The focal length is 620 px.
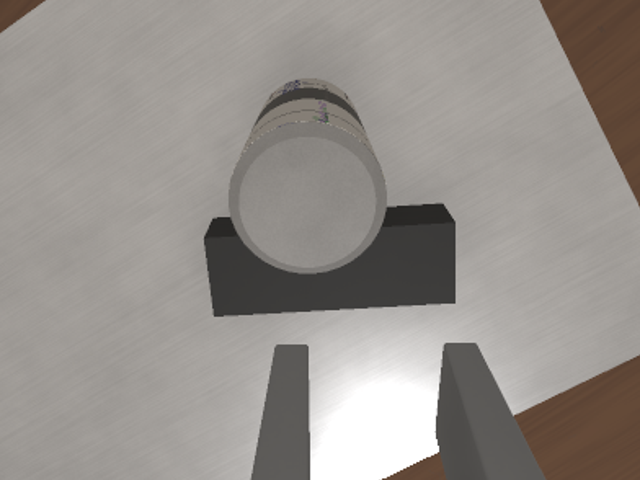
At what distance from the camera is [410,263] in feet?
1.060

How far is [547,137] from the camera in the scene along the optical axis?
333mm

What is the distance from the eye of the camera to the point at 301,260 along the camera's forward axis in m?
0.211

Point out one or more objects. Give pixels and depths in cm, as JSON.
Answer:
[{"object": "block", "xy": [368, 281], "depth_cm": 32.6}, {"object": "can", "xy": [307, 182], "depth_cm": 20.1}]

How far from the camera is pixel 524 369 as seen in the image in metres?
0.384

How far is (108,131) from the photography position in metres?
0.328

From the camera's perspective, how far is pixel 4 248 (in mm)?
352

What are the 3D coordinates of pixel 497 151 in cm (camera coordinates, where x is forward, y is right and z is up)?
(33.5, 9.4, 4.8)

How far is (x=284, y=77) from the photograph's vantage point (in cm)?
32.0

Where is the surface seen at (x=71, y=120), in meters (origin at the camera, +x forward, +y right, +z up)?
(0.326, -0.133, 0.064)

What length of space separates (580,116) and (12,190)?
0.309 metres

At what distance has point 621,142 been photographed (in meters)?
0.335
